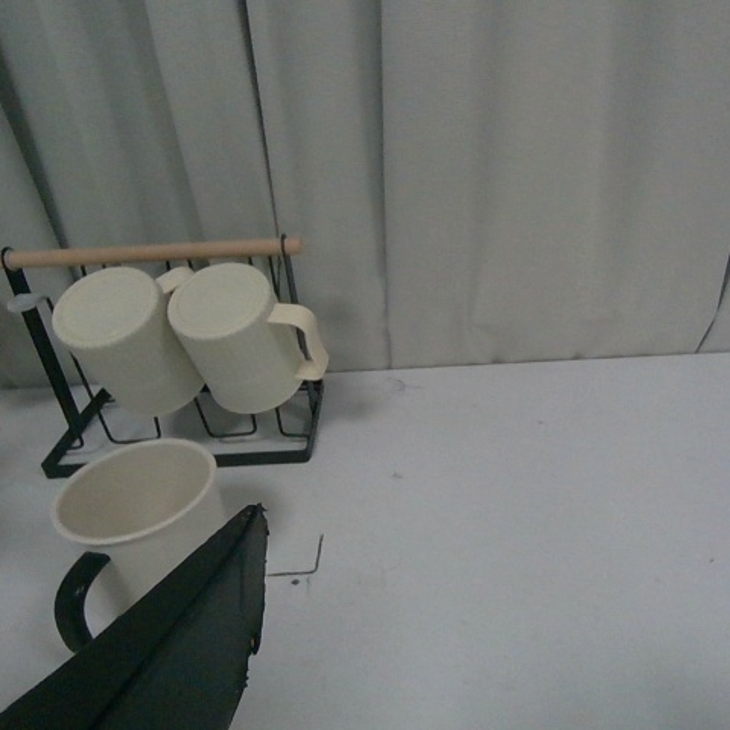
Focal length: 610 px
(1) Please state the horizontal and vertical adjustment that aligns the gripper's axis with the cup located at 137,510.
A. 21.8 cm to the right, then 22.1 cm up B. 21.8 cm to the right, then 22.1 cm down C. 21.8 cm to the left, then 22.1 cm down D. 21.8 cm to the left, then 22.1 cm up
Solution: C
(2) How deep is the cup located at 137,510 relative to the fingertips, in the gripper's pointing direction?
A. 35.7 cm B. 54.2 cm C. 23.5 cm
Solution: C
